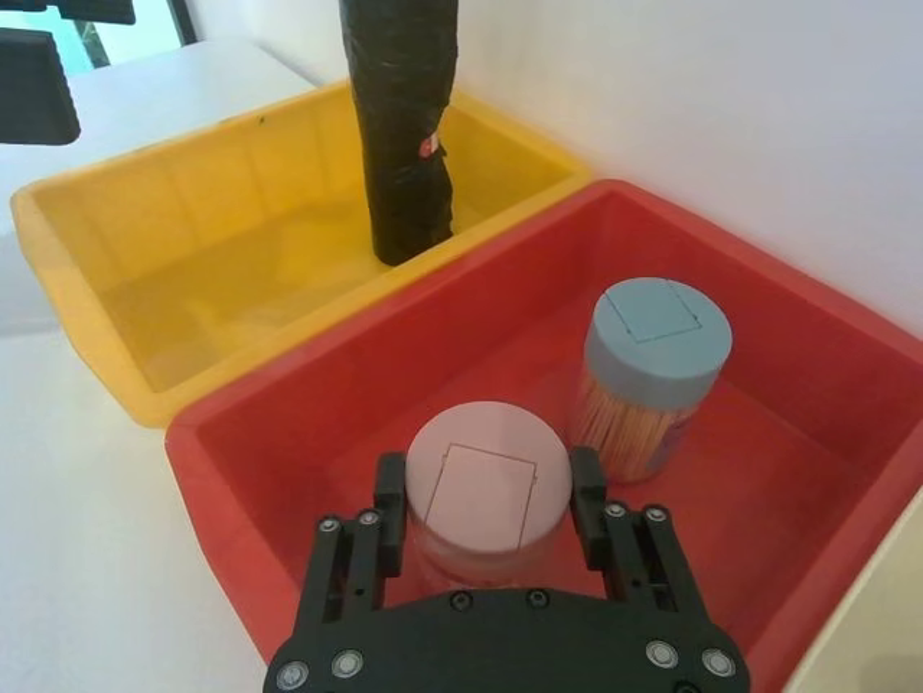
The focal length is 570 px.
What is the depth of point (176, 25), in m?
0.681
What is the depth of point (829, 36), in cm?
20.8
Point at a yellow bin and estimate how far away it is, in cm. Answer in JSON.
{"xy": [191, 256], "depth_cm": 34.8}
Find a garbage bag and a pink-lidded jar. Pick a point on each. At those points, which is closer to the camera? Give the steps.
Garbage bag: pixel (401, 42), depth ≈ 24.1 cm
Pink-lidded jar: pixel (488, 468), depth ≈ 17.1 cm
Comparison: 17.1 < 24.1
Closer: pink-lidded jar
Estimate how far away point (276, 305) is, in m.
0.323
